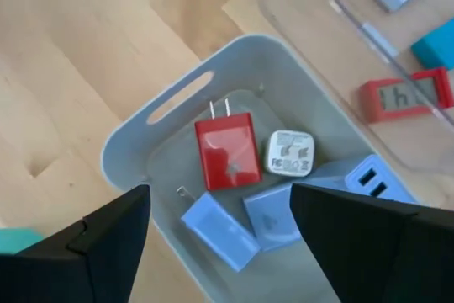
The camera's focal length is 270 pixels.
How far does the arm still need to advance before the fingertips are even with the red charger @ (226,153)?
approx. 102 millimetres
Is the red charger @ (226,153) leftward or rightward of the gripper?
right
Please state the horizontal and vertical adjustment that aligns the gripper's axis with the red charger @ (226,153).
right by 11 millimetres, then down by 21 millimetres
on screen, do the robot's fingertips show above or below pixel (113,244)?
above
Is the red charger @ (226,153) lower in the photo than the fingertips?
no
